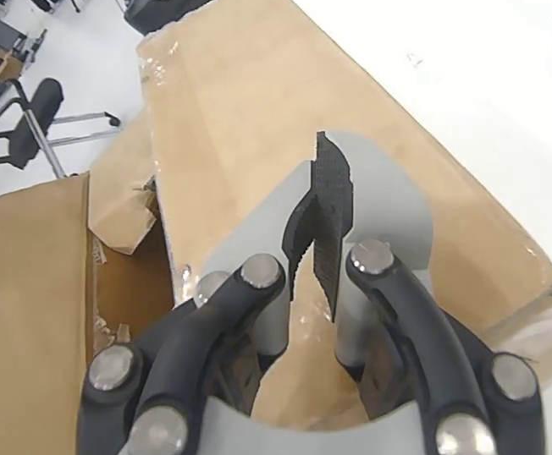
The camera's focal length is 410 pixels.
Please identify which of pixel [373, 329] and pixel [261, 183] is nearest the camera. pixel [373, 329]
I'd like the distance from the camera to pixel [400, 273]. 0.08 m
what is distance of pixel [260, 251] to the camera 0.10 m
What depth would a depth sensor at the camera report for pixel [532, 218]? 0.26 m
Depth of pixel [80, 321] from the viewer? 0.29 m
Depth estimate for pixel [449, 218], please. 0.13 m
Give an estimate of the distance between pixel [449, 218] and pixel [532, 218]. 0.18 m
